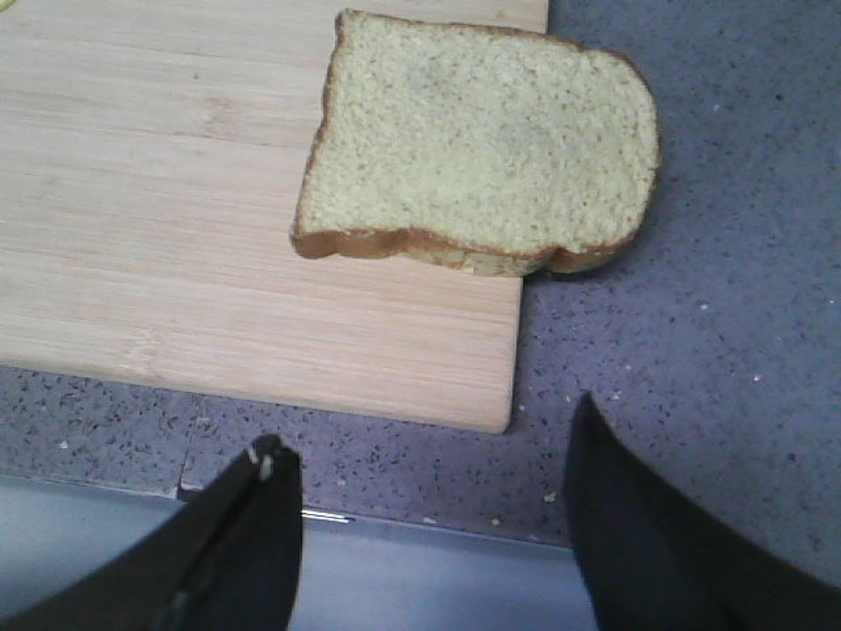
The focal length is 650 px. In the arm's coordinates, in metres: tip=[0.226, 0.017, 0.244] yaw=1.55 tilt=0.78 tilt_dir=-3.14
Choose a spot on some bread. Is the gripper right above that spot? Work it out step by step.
Bread: pixel (480, 150)
Where the gripper would land: (442, 536)
Offset right in the picture ≈ 0.021 m
Offset up in the picture ≈ 0.146 m
Picture right, in the arm's axes = (cos(yaw), sin(yaw)) = (cos(1.55), sin(1.55)) = (0.021, 1.000)
Picture up, in the arm's axes = (-sin(yaw), cos(yaw)) = (-1.000, 0.021)
Move = offset right × picture right + offset up × picture up = 0.021 × (0.021, 1.000) + 0.146 × (-1.000, 0.021) = (-0.146, 0.024) m
Target = tip + move = (0.226, 0.017) + (-0.146, 0.024) = (0.080, 0.041) m
Distance to move = √((-0.146)² + 0.024²) = 0.148 m
Lined up (within 0.02 m)? 0.148 ≥ 0.02, so no
